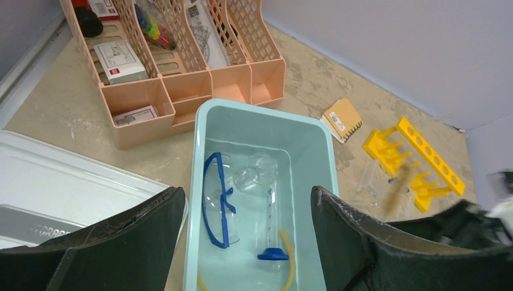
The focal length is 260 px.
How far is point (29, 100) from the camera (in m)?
0.383
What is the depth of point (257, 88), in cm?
57.0
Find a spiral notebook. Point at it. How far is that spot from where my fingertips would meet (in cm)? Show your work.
Where the fingertips would meet: pixel (246, 192), depth ≈ 14.8 cm
Spiral notebook: pixel (342, 119), depth ≈ 63.6 cm
Ahead = object depth - fingertip depth = 63.6 - 14.8 = 48.8 cm
Right of the fingertips ≈ 20.9 cm
Down from the fingertips ≈ -9.5 cm
Distance = sqrt(ahead^2 + right^2 + down^2) = sqrt(48.8^2 + 20.9^2 + (-9.5)^2) = 53.9 cm
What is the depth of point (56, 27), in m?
0.456
